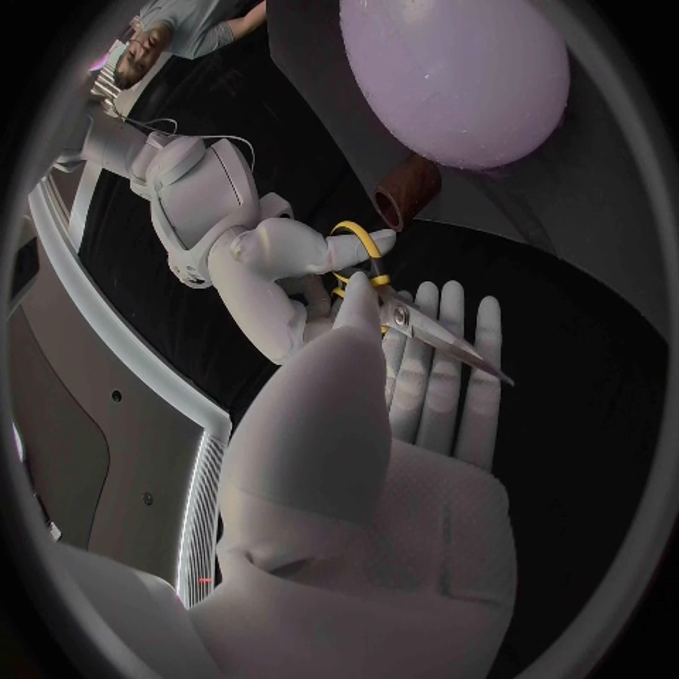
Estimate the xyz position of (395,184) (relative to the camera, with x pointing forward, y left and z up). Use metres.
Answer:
(0.264, -0.088, 0.200)

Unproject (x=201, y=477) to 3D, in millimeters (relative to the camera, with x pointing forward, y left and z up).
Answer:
(1027, 998, -791)

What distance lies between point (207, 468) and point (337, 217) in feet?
5.395

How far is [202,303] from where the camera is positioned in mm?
1045

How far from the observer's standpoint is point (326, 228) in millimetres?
1017

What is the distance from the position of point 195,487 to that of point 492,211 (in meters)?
1.743

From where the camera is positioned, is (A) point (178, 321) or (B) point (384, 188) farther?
(A) point (178, 321)

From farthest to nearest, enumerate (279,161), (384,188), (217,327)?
1. (217,327)
2. (279,161)
3. (384,188)

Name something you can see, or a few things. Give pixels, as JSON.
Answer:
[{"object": "yellow-handled steel scissors", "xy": [425, 328]}]

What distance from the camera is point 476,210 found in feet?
0.831

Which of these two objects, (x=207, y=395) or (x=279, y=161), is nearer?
(x=279, y=161)

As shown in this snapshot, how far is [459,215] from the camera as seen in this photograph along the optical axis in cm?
29.8

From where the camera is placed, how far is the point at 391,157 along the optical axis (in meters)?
0.349

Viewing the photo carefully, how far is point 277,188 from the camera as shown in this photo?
0.877 m

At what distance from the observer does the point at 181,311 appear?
1041 mm

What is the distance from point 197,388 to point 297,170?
153.1cm

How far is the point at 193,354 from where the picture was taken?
1.208m

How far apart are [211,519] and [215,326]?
42.49 inches
